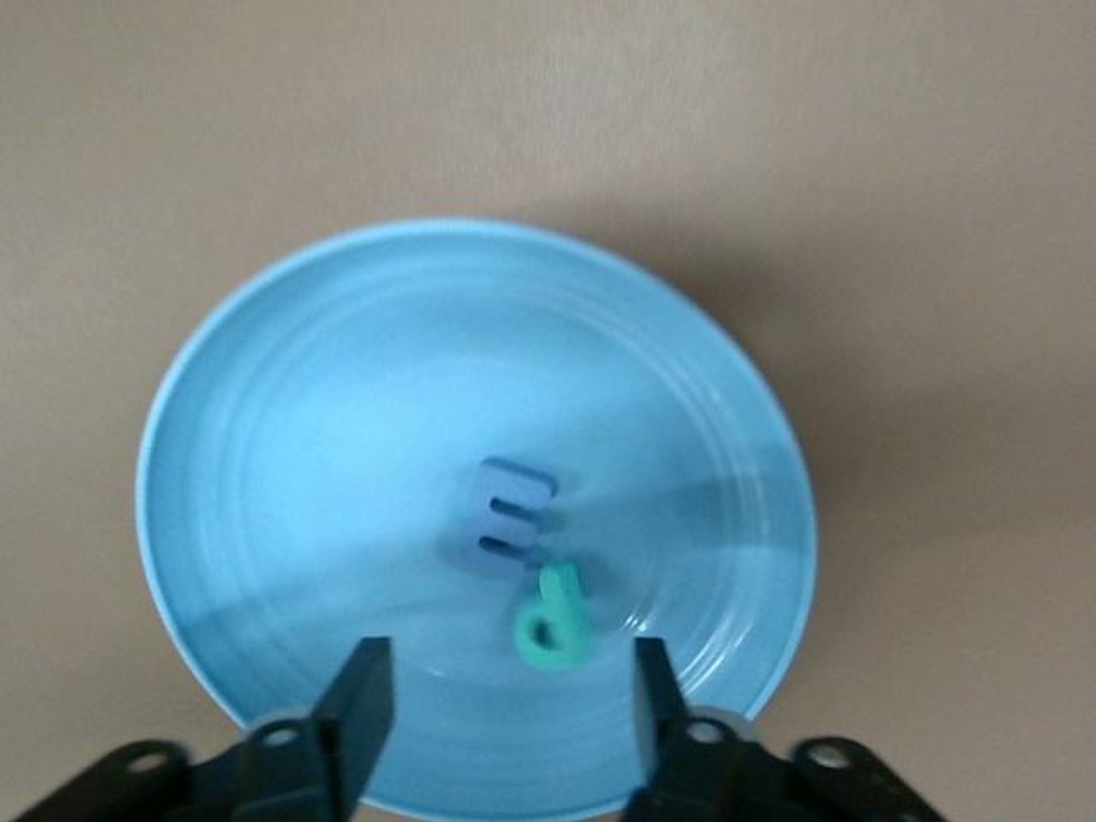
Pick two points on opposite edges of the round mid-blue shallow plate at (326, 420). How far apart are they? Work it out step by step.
Actual span ≈ 19.3 cm
Edges: (137, 520), (814, 520)
Span in the image = 814 - 137 = 677 px
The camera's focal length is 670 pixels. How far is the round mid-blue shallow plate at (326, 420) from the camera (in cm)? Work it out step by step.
Distance from the camera = focal length · actual span / span in the image = 670 · 19.3 / 677 = 19.1 cm
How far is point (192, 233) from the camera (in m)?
0.19
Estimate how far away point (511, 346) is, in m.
0.19
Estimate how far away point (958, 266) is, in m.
0.18
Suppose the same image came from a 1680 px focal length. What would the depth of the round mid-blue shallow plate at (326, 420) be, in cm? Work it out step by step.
Distance from the camera = focal length · actual span / span in the image = 1680 · 19.3 / 677 = 47.9 cm
